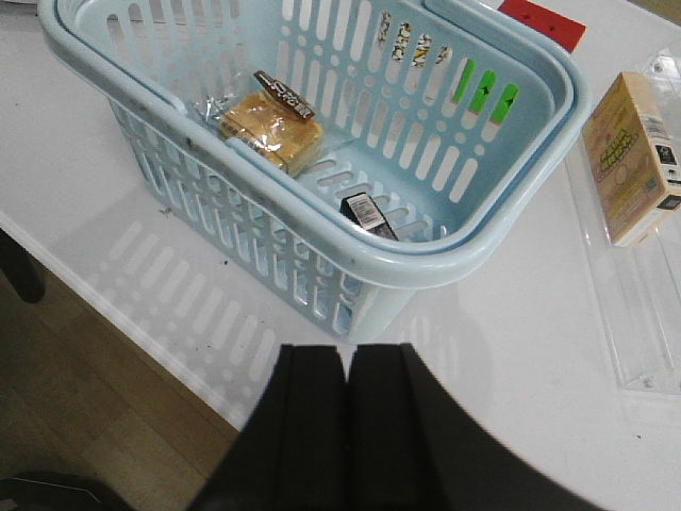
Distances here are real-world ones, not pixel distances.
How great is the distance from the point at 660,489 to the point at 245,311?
339 millimetres

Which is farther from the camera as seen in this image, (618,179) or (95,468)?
(95,468)

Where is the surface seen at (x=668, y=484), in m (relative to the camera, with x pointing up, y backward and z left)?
(-0.179, -0.391, -0.246)

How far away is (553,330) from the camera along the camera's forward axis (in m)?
0.452

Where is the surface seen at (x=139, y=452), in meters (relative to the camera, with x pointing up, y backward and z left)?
(-0.426, -1.073, 0.401)

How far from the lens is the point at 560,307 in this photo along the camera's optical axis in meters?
0.466

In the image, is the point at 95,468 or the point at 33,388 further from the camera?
the point at 33,388

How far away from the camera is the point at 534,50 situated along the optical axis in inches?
14.02

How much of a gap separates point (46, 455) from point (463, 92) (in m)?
1.066

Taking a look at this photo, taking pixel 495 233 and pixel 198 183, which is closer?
pixel 495 233

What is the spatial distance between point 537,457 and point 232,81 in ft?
1.355

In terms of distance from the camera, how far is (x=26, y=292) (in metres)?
1.181

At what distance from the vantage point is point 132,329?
405mm

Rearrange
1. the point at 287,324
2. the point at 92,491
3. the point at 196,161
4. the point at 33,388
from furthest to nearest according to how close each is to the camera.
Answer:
the point at 33,388, the point at 92,491, the point at 287,324, the point at 196,161

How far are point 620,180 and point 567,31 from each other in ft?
0.544

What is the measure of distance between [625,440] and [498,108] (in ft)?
0.892

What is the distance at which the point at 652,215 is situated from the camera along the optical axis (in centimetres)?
46.3

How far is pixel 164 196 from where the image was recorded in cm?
44.0

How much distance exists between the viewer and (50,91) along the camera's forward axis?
52.6cm

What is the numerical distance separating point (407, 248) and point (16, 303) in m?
1.239

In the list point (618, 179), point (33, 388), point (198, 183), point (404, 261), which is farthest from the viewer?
point (33, 388)

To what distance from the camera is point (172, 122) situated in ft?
0.921

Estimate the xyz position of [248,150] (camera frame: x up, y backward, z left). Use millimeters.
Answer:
(48, -274, 46)
